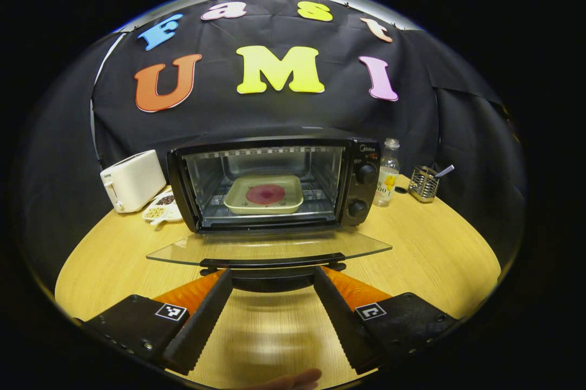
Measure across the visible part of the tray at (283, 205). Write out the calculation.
True size ≈ 14.8 cm
Edge pixels: (227, 194), (302, 194)
Size in pixels = 302 − 227 = 75 px
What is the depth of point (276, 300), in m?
0.19
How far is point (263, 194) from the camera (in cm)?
33.8
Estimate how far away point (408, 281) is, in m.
0.18
